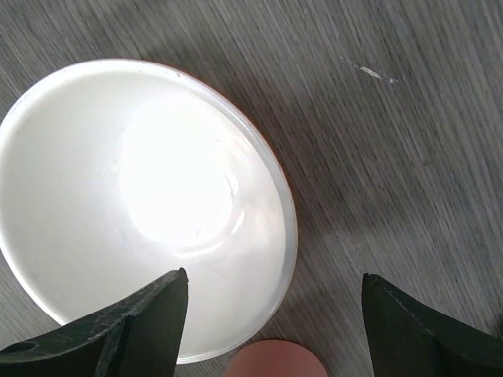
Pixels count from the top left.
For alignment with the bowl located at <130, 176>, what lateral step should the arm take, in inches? left by 2.6 inches
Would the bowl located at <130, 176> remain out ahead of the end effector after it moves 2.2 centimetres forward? yes
